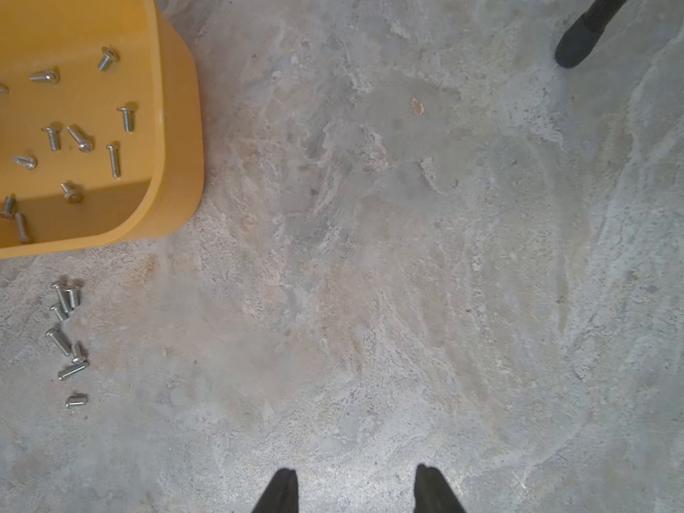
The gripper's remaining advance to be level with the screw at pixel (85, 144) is 9.4 inches.
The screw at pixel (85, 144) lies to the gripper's left.
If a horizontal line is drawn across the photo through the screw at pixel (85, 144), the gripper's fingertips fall below it.
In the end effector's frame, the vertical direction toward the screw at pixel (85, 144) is up.
